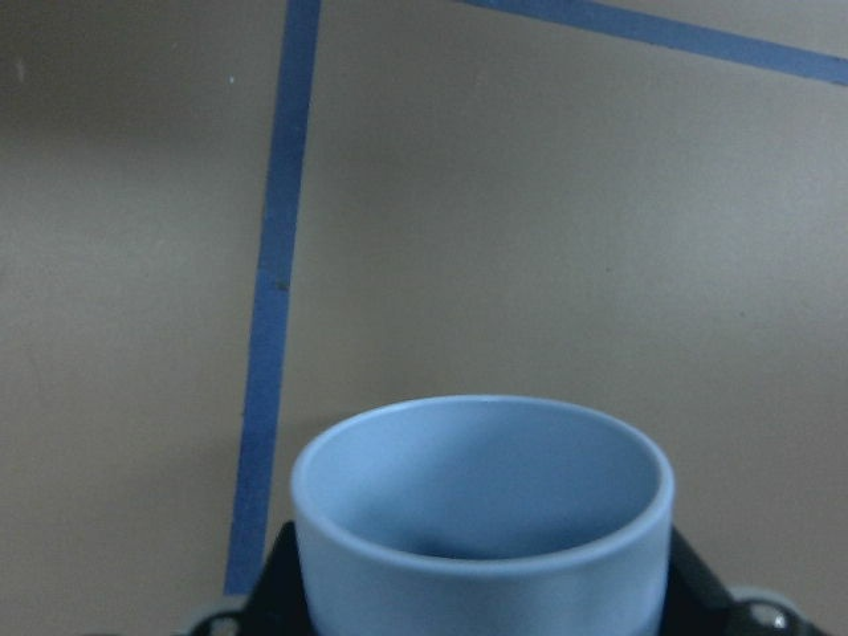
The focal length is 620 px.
(1) Sideways move to line up with the cup, please. Use mm.
Solution: left by 4 mm
